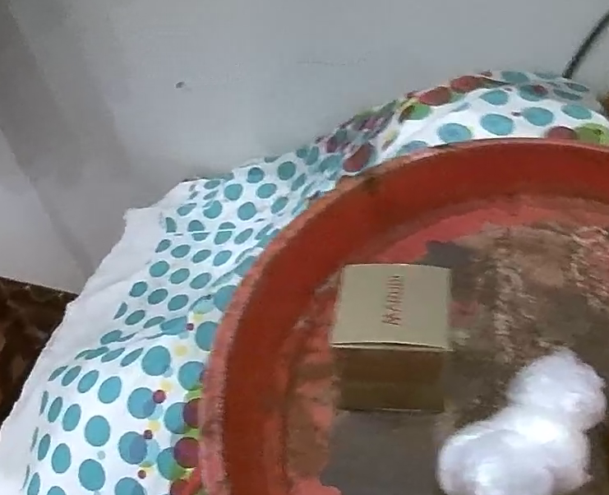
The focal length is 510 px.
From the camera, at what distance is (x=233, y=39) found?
0.546m

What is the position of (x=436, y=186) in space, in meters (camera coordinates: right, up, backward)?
(0.076, 0.038, -0.292)

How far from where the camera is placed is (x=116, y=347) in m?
0.433

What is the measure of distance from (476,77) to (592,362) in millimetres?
281

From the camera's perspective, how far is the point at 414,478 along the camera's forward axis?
0.176 meters

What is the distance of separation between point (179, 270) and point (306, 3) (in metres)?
0.315

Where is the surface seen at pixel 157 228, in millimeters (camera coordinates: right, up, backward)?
(-184, 29, -621)

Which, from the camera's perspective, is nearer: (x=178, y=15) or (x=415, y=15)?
(x=415, y=15)

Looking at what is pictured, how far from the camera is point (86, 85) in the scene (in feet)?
2.253

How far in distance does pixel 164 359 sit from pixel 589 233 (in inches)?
12.31

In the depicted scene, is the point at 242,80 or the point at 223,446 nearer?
the point at 223,446

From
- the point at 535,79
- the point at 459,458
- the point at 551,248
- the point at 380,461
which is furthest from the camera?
the point at 535,79

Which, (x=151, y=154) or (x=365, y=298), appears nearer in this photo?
(x=365, y=298)

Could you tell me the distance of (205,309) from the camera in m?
0.404

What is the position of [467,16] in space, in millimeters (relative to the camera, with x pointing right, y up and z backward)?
(139, 222, -420)

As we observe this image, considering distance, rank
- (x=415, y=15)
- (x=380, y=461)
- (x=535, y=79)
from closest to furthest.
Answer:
(x=380, y=461), (x=535, y=79), (x=415, y=15)

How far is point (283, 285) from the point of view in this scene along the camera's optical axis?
0.243 meters

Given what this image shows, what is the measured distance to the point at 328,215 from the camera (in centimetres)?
26.2

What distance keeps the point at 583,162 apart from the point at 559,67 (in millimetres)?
182

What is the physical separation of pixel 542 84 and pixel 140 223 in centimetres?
48.6

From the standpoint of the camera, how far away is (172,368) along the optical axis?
0.372 m

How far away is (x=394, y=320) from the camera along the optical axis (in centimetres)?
18.3

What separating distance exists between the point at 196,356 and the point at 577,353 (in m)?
0.275
